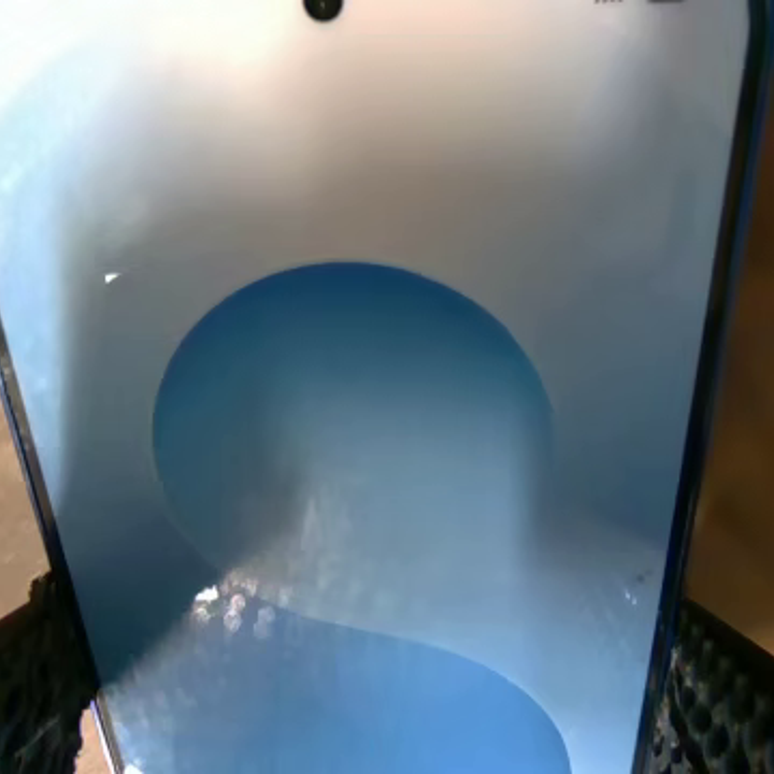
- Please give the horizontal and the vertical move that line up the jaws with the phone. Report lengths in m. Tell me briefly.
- 0.002 m to the left and 0.056 m up, roughly.
